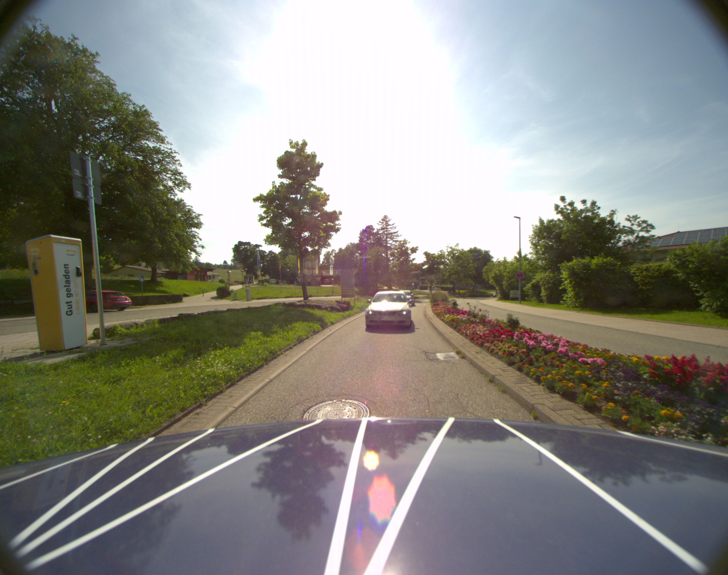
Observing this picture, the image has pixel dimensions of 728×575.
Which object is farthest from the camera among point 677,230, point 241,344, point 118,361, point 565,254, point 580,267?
point 677,230

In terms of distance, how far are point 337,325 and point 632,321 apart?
41.0 feet

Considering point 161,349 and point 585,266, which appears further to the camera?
point 585,266

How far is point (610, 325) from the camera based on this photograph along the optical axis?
10548mm

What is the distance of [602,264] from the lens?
1436 centimetres

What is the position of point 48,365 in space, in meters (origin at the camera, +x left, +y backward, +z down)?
(4.86, -3.92, 1.15)

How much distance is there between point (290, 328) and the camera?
8576 millimetres

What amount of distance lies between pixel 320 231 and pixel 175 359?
11168 millimetres

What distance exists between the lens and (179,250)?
83.1ft

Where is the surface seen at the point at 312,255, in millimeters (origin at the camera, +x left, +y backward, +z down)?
(3142, -15237, -2051)

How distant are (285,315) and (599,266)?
1669cm

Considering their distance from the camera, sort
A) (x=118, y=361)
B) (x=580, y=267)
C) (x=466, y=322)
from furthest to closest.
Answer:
(x=580, y=267)
(x=466, y=322)
(x=118, y=361)

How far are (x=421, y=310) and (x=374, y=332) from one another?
9.60 metres

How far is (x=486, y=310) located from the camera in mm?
18742

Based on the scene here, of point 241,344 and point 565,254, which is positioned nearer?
point 241,344

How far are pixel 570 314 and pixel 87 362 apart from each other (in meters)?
18.4

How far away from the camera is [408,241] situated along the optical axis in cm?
3956

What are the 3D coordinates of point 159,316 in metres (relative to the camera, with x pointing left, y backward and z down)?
(11.88, -14.72, 1.51)

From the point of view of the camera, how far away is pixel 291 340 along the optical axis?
7.06 metres

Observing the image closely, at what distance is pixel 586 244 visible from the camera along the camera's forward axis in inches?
763

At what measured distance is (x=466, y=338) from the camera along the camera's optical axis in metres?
7.11

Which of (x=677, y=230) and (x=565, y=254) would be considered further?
(x=677, y=230)

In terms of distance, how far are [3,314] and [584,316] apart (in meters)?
33.0
